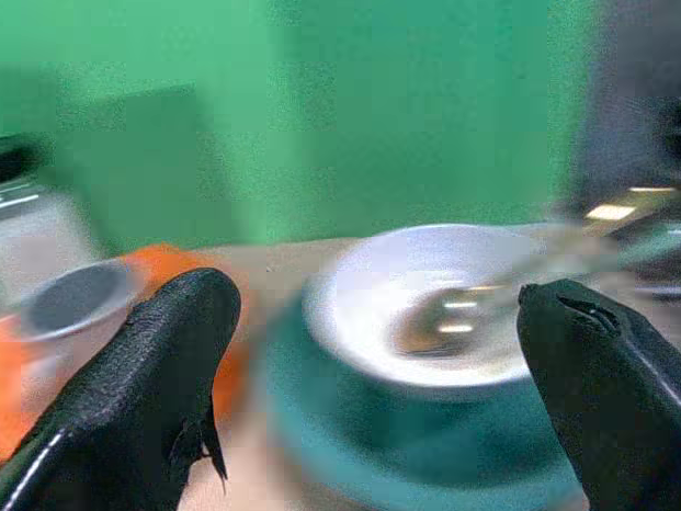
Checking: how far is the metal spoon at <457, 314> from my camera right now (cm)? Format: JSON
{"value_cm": 30}
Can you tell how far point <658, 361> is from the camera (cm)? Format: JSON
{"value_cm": 6}
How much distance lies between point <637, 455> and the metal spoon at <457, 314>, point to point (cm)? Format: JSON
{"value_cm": 24}
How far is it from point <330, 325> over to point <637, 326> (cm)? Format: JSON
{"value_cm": 20}
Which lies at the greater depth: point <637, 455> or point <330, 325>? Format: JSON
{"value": "point <330, 325>"}
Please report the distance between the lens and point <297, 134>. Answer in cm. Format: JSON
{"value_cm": 42}
